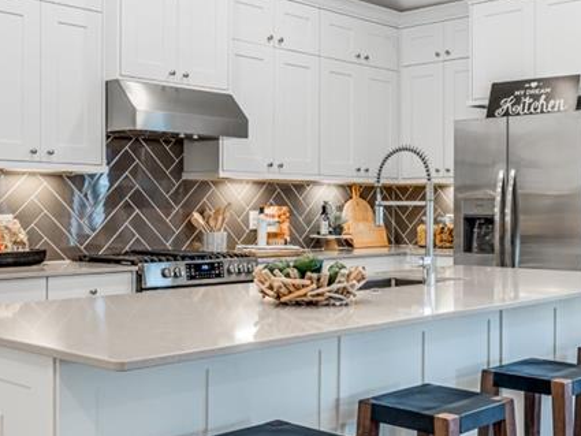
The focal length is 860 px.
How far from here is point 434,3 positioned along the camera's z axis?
6.35 m

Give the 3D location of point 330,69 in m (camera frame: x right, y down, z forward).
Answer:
(0.27, -1.02, 5.95)

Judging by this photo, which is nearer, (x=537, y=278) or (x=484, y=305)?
(x=484, y=305)

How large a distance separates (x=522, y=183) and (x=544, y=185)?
145 millimetres

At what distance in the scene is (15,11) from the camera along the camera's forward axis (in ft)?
13.9

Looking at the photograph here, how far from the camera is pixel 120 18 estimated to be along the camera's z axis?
15.1 ft

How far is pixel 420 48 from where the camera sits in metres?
6.39

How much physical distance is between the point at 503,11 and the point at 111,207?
2806 mm

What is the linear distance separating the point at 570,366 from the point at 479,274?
0.87 metres

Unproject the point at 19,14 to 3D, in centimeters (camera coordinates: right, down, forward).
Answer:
(-132, -99, 425)

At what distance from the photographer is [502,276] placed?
3683 millimetres

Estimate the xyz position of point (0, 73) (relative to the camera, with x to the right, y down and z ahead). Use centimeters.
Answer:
(-139, -69, 418)

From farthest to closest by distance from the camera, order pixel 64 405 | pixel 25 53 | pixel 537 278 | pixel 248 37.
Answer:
pixel 248 37
pixel 25 53
pixel 537 278
pixel 64 405

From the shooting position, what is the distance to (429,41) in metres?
6.32

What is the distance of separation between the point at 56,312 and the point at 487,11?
414 cm

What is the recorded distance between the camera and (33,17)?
14.1ft

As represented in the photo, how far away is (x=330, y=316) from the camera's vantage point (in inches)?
94.6

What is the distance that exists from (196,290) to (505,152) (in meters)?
2.78

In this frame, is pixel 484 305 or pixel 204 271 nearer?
pixel 484 305

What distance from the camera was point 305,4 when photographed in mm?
5749

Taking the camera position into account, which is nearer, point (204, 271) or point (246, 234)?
point (204, 271)

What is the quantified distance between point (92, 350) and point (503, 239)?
3.80 metres

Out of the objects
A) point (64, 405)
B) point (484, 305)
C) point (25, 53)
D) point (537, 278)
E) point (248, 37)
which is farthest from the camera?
point (248, 37)
